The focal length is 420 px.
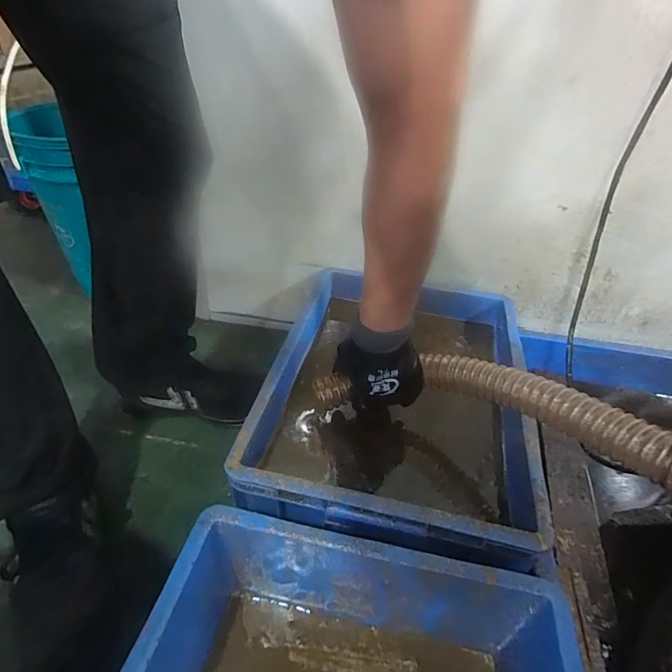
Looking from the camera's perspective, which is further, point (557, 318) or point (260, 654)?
point (557, 318)

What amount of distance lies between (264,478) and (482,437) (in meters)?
0.418

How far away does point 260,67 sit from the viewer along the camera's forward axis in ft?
2.168

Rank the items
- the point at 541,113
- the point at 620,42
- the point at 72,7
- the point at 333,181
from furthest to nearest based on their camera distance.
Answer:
the point at 333,181, the point at 541,113, the point at 620,42, the point at 72,7

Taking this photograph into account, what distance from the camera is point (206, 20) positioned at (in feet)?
2.040

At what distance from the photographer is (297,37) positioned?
0.625m

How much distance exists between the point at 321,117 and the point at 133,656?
2.385ft

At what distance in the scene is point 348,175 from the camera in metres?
0.744

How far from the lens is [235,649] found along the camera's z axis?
1.582 feet

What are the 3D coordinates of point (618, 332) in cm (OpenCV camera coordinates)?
(53.3, -0.6, 80.0)

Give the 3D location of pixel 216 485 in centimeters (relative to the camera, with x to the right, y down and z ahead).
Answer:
(-18.3, 23.0, 65.2)

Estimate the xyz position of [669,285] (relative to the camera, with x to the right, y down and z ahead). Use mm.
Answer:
(582, -88, 739)

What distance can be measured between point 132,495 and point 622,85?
899 millimetres

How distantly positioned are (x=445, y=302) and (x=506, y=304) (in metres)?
0.110

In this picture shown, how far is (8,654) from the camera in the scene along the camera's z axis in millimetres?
473

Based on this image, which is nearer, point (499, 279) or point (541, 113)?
point (541, 113)

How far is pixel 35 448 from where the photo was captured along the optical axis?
1.559ft

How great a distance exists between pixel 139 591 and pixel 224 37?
0.778 m

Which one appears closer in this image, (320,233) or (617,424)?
(617,424)

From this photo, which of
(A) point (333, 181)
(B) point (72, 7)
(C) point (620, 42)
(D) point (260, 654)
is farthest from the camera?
(A) point (333, 181)

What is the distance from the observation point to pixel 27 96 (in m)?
0.743

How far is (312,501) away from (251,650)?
0.188 m

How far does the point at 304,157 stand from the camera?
2.448ft
